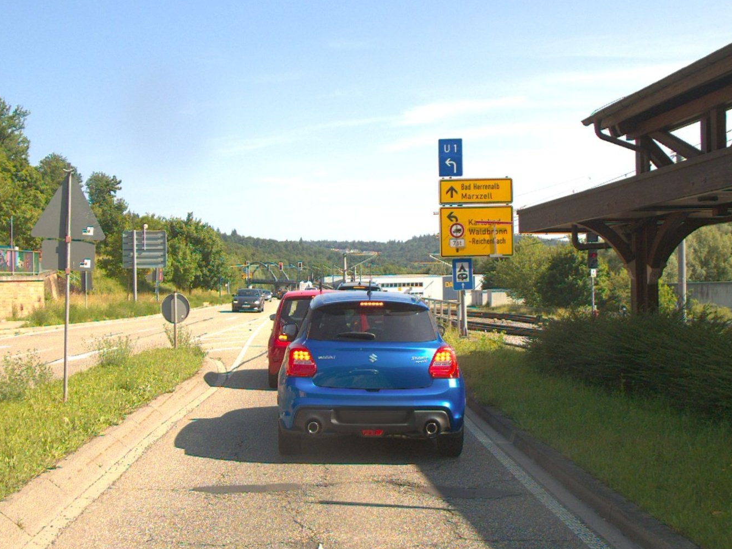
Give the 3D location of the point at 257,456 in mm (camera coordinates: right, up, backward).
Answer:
(-1001, -1597, -8132)

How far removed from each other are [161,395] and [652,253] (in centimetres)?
895

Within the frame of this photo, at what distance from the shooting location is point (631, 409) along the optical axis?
10.2m

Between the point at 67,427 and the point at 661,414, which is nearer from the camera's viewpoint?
the point at 67,427

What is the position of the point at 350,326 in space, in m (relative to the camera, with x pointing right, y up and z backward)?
(-0.17, -0.52, -9.21)

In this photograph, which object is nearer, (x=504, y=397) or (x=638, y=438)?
(x=638, y=438)

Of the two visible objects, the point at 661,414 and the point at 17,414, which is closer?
the point at 17,414

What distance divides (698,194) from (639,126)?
5125 mm

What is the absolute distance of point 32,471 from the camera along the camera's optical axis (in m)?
6.40

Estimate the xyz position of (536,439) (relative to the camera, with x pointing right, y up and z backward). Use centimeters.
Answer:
(161, -149, -851)

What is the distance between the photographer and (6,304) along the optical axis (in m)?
34.1

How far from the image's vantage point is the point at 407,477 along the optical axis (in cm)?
772

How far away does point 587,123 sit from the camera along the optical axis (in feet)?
52.5

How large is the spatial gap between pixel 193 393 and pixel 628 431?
6.26m

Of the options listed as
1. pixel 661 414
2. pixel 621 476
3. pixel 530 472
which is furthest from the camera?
pixel 661 414

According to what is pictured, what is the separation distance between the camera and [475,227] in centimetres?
2206

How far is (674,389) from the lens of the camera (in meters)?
10.5

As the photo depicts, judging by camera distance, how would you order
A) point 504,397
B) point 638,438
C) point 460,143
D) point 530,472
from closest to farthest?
1. point 530,472
2. point 638,438
3. point 504,397
4. point 460,143

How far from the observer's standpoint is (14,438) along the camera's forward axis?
7579 mm

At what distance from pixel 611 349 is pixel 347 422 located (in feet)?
16.5

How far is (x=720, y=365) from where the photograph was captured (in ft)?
30.3

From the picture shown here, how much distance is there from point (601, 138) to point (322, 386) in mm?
9519

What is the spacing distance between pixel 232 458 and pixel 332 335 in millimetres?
1409
